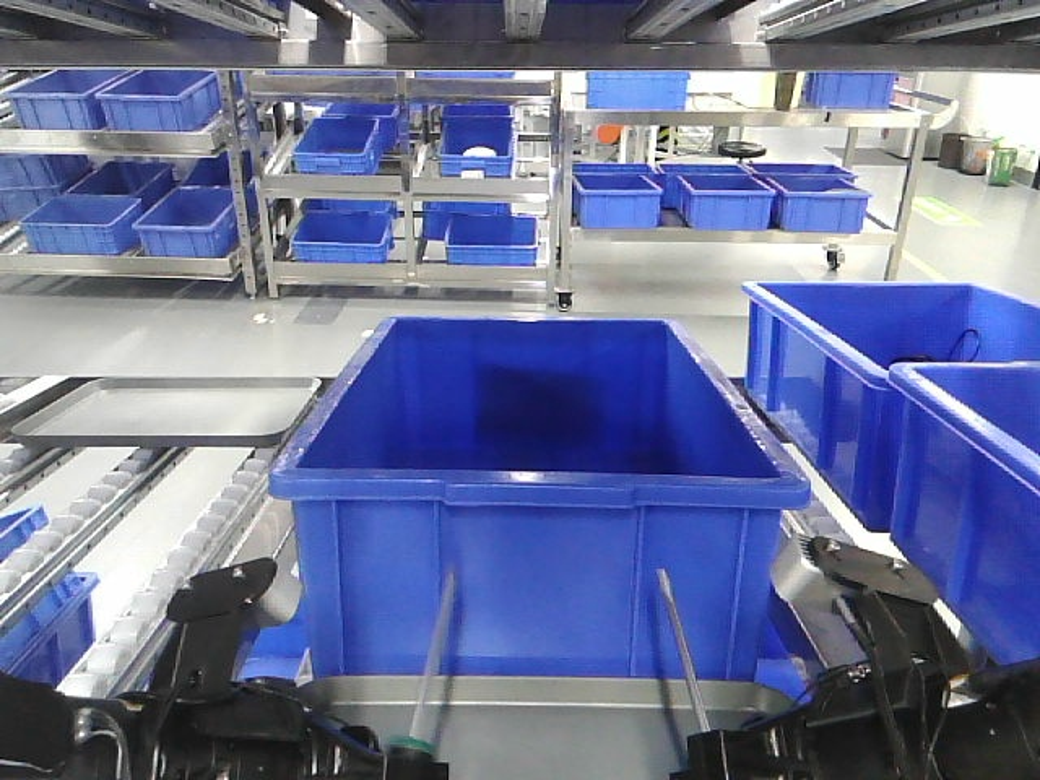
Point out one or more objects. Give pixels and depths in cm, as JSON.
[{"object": "blue bin", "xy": [824, 382], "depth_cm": 90.4}]
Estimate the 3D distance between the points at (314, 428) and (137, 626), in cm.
23.5
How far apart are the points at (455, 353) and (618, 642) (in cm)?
48.3
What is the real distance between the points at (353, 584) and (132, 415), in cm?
72.9
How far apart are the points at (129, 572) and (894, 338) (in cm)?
183.3
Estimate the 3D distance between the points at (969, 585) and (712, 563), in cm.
24.2
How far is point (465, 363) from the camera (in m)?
0.969
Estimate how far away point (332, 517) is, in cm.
53.2
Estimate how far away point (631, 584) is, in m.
0.548
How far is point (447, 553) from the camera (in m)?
0.543
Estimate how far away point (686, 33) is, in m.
1.020
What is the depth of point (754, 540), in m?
0.537
